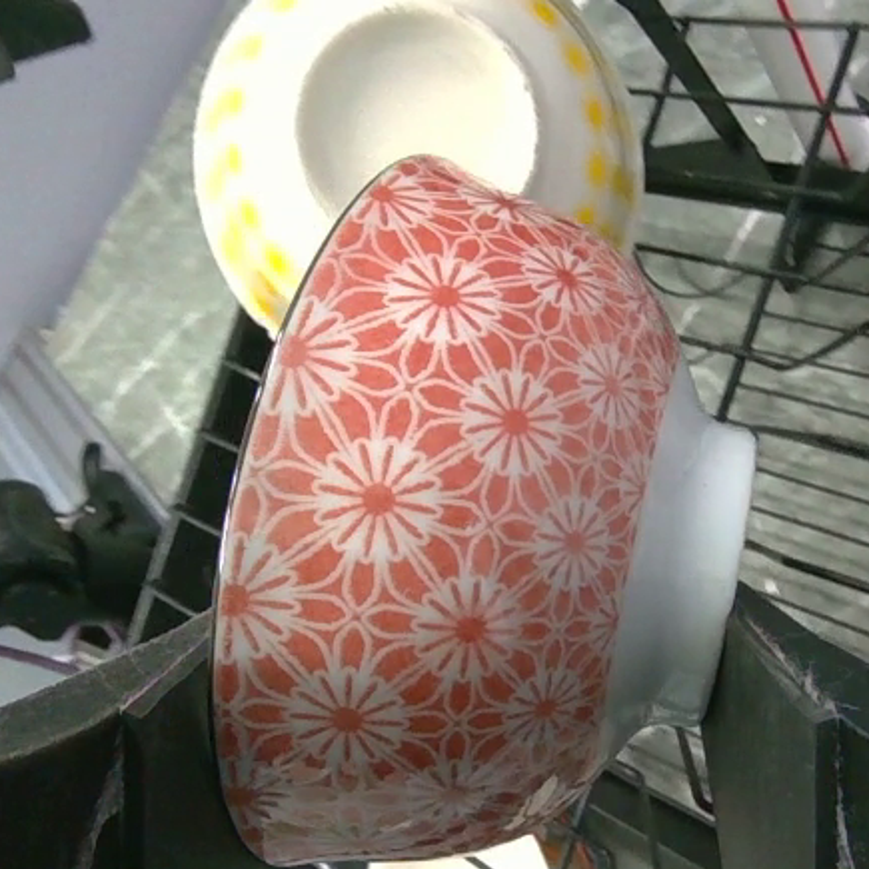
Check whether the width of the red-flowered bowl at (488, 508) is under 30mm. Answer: No.
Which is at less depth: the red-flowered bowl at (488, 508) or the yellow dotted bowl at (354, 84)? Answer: The red-flowered bowl.
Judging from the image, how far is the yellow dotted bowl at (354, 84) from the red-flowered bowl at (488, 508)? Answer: About 127mm.
